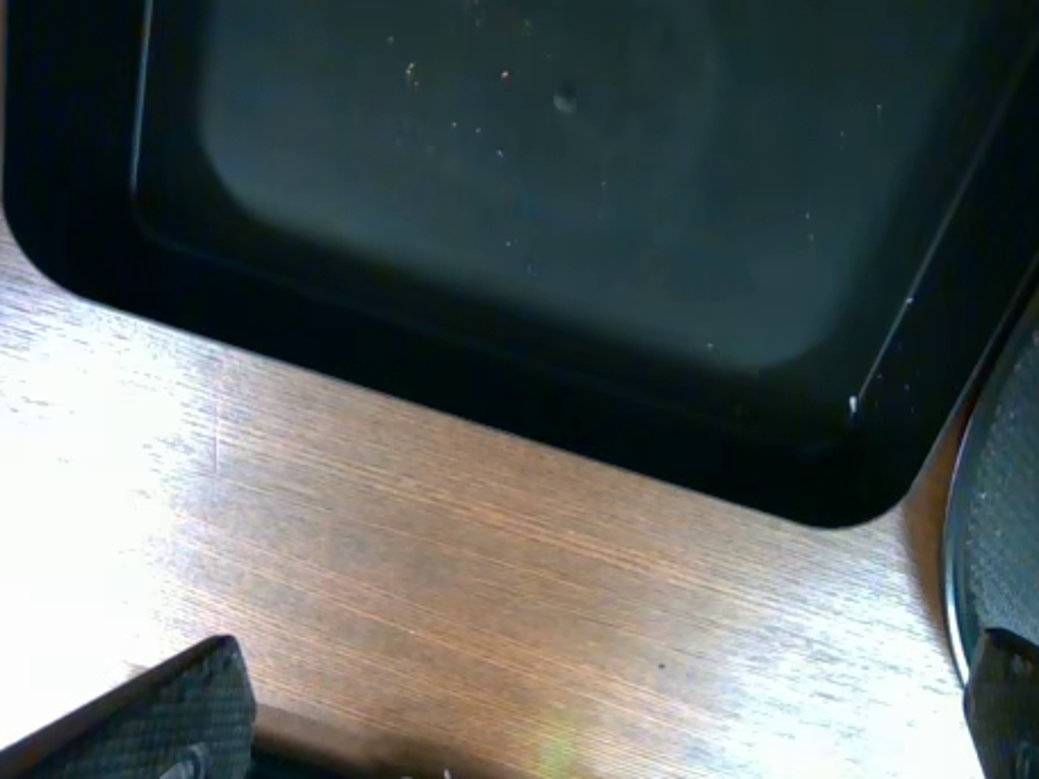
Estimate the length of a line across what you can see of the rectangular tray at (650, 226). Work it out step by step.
Real size: about 27.4 cm
Edges: (35, 263), (1035, 263)
Size in pixels = 1035 - 35 = 1000 px
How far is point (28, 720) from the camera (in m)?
0.318
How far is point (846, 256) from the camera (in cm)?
23.5
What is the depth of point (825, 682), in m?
0.300
